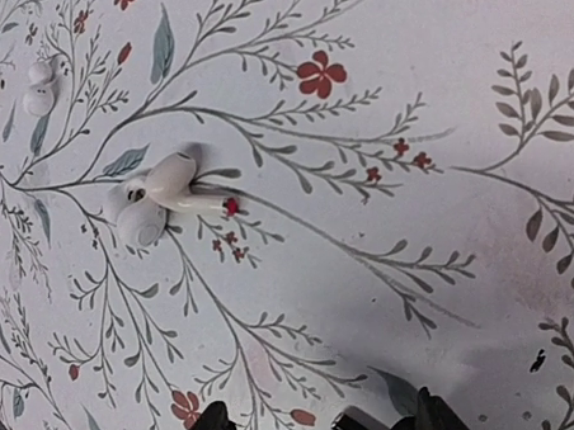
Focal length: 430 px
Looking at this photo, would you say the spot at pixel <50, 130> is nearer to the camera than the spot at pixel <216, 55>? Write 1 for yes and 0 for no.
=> 0
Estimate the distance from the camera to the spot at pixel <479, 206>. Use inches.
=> 3.8
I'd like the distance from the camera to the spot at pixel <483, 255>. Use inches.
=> 3.7
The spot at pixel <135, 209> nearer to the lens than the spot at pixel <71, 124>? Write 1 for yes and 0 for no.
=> 1
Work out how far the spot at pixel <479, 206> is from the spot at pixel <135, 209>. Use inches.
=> 4.0
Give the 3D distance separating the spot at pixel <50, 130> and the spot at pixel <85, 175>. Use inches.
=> 1.7
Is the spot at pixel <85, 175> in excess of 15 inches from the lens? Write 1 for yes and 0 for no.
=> 0
